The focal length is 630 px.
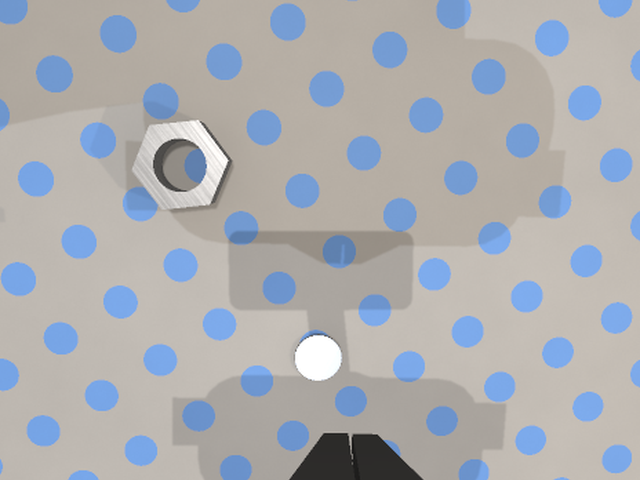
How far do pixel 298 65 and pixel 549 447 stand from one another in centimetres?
20.1

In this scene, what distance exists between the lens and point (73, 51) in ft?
0.83

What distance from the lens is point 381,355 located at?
10.73 inches

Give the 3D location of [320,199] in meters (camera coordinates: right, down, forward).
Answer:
(0.000, -0.017, 0.264)

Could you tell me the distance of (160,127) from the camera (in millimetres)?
242

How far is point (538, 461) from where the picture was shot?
0.922ft

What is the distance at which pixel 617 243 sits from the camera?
0.27 m

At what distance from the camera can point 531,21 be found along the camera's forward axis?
259 mm

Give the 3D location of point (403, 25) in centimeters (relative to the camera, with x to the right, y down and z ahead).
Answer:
(3.4, -8.6, 25.8)

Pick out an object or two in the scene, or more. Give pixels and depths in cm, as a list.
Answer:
- nut [156, 153]: 24.5 cm
- coin [317, 357]: 26.9 cm

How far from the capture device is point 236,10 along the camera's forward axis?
255mm

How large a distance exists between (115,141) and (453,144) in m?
0.14

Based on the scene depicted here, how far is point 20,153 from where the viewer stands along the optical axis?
0.844ft
